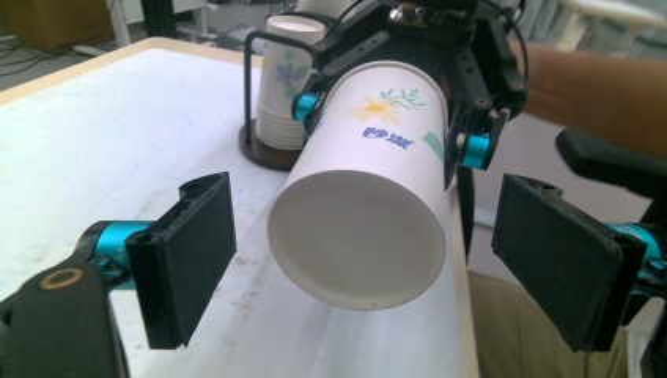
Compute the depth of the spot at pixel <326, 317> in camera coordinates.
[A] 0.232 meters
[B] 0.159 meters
A
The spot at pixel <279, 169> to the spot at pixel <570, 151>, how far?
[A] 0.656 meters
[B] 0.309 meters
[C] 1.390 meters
B
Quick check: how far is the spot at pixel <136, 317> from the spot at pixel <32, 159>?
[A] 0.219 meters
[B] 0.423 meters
A
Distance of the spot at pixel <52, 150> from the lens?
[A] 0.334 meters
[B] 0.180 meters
A
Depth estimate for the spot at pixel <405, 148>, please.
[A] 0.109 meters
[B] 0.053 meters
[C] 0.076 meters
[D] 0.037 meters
A
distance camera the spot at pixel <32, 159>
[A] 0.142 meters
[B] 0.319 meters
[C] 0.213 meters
B
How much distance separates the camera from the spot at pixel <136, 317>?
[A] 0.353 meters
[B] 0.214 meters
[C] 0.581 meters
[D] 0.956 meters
B
